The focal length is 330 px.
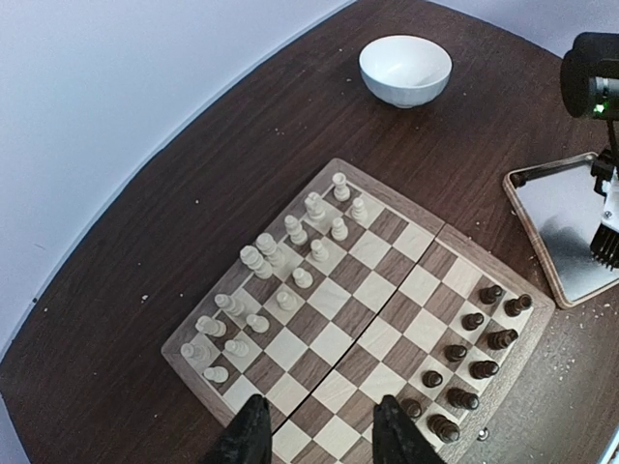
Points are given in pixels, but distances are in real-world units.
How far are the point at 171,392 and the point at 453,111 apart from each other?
49.3 cm

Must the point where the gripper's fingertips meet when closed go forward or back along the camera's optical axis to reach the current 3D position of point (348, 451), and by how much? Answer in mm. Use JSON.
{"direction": "forward", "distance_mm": 146}

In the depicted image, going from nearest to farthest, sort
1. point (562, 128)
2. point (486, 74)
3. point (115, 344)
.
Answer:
point (115, 344), point (562, 128), point (486, 74)

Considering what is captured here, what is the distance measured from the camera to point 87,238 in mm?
412

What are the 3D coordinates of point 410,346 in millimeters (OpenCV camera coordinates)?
(81, 92, 268)

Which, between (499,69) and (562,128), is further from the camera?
(499,69)

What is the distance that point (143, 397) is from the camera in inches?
12.07

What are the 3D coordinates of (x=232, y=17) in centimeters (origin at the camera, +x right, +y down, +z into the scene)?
(-13.8, -35.9, 42.8)

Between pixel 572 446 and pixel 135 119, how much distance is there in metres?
0.691

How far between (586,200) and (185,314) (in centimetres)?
50.5

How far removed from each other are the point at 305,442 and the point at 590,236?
38.3cm

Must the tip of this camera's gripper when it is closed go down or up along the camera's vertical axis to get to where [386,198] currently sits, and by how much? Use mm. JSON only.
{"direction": "up", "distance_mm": 97}

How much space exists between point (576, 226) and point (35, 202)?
2.345 ft

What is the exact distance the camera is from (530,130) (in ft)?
1.201

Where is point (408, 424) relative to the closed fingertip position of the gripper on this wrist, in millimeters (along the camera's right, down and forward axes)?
(22, -6, -20)

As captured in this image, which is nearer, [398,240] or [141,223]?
[398,240]

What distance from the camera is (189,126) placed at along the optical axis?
1.519ft

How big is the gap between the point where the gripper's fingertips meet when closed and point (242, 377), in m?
0.212

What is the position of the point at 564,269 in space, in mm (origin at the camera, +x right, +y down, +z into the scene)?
(270, 30, 288)

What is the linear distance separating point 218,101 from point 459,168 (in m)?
0.377

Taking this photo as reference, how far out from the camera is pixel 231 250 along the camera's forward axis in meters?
0.362

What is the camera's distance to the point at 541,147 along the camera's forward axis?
0.353 meters

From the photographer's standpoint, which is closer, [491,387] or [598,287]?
[491,387]

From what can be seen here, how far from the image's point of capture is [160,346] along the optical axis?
328 millimetres

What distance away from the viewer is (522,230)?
31.6 cm

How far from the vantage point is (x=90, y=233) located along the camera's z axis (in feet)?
1.359

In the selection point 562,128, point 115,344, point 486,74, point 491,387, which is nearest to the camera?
point 491,387
